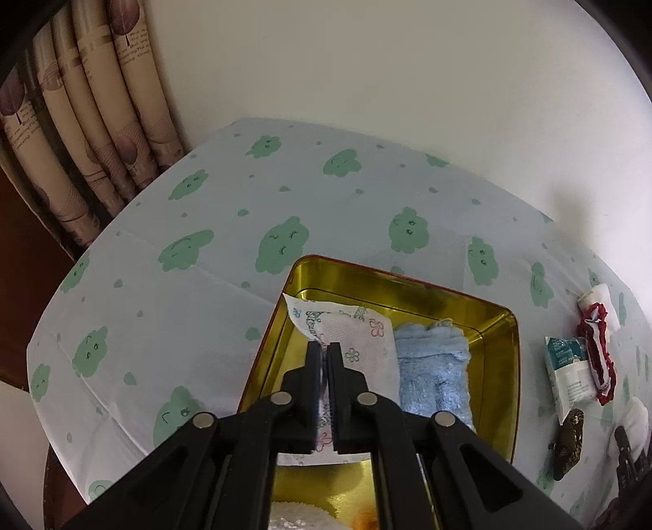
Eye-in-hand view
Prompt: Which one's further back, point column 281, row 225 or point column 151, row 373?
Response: Point column 281, row 225

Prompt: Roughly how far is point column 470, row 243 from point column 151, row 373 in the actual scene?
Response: Approximately 35.2 centimetres

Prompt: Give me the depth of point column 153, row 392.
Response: Approximately 15.8 centimetres

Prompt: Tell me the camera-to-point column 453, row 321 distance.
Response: Approximately 18.2 centimetres

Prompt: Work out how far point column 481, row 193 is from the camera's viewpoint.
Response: Approximately 29.9 centimetres

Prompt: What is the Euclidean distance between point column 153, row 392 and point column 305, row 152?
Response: Approximately 34.7 centimetres

